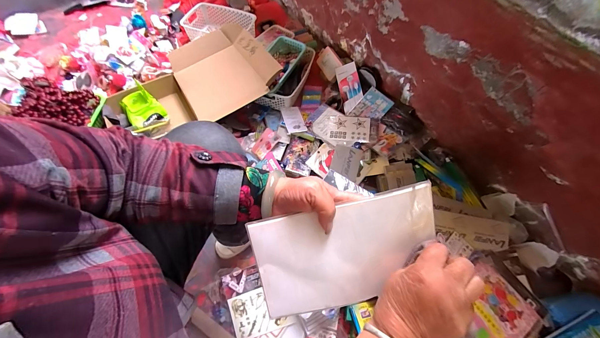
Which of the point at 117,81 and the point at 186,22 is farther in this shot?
the point at 186,22

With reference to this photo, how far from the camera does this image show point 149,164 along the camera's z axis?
0.991 feet

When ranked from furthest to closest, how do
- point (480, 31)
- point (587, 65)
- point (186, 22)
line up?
point (186, 22) → point (480, 31) → point (587, 65)

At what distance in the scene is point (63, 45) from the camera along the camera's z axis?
1.244 meters

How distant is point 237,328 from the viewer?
26.33 inches

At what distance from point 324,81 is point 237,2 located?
2.416 ft

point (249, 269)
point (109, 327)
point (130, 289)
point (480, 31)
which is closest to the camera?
point (109, 327)

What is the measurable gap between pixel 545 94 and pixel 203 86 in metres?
0.995

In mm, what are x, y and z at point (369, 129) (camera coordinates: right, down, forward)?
(234, -132, 858)

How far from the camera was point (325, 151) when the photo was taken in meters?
0.863

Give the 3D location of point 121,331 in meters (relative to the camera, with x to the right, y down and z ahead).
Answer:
(-0.143, 0.130, 0.205)

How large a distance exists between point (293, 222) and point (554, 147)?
63.2 centimetres

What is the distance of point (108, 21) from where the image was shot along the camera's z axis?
136.5 centimetres

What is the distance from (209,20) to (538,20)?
125.7cm

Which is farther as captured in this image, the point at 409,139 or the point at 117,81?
the point at 117,81

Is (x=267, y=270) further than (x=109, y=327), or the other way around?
(x=267, y=270)

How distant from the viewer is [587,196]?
553 millimetres

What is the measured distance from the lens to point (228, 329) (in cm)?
67.3

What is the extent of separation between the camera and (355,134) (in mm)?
859

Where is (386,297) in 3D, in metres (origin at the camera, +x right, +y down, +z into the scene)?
(0.092, 0.137, 0.272)

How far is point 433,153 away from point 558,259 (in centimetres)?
40.4

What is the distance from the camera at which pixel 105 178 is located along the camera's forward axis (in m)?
0.261

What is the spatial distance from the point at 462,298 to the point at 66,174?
1.232 feet
